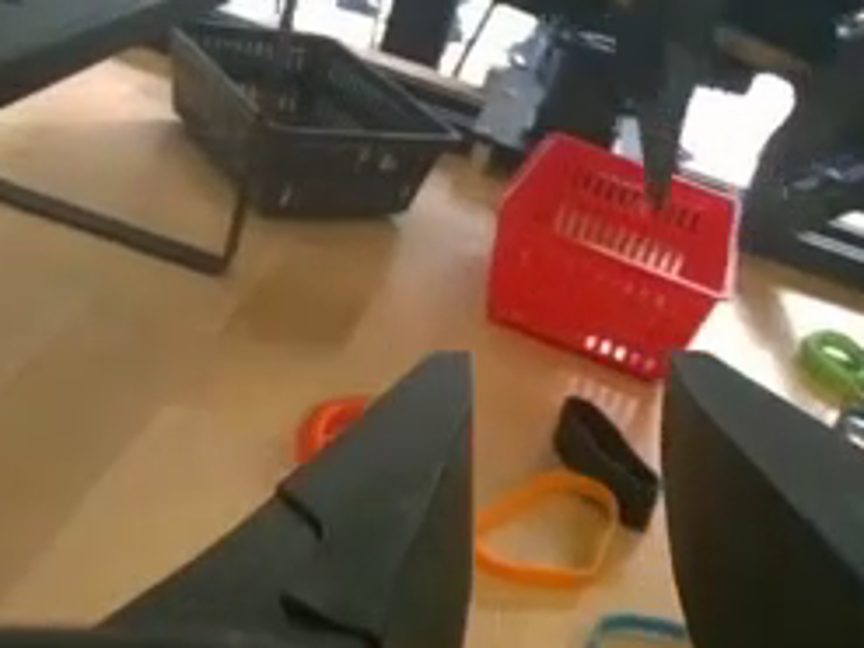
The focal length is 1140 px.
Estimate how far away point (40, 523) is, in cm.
33.7
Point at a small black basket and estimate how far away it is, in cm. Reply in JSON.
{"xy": [358, 141], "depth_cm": 57.1}
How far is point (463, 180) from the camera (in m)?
0.71
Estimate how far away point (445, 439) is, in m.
0.08
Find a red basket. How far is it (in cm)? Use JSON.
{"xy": [613, 267], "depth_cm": 51.0}
